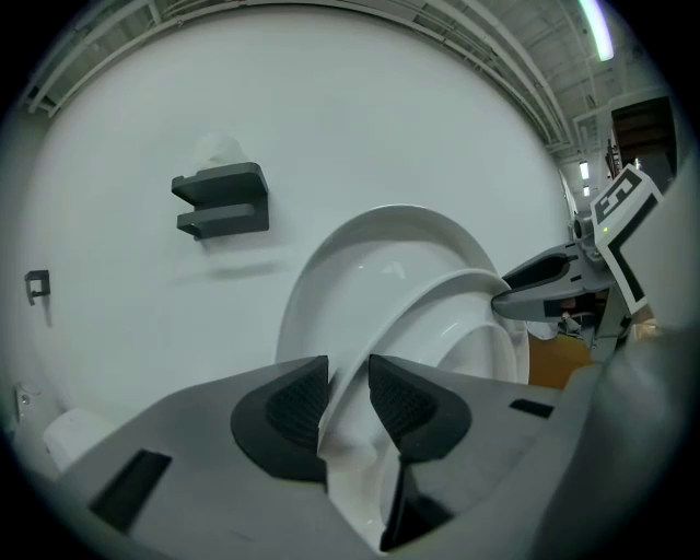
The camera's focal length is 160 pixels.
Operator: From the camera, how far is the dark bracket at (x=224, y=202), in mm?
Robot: 264 mm
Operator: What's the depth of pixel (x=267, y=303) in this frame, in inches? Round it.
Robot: 12 in
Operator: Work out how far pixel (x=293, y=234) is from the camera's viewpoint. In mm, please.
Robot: 323 mm
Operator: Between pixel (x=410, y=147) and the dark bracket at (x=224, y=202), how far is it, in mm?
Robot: 504 mm
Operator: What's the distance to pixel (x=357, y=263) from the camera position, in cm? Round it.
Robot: 18 cm
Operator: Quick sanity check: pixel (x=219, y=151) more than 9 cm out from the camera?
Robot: Yes
